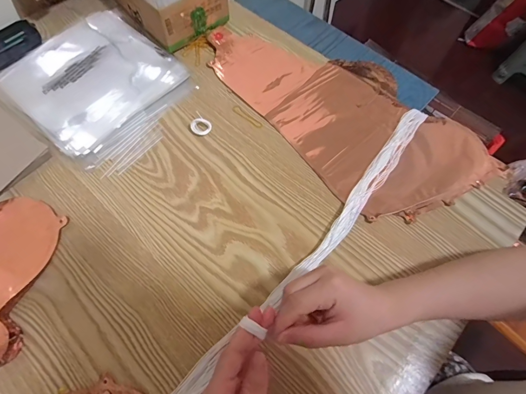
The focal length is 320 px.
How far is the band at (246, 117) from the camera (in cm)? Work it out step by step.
Opposite edges: (233, 106), (261, 127)
True span ≈ 5.0 cm
Span in the image = √((261 − 233)² + (127 − 106)²) = 35 px
Distance = focal length × true span ÷ span in the image = 320 × 5.0 ÷ 35 = 45.7 cm
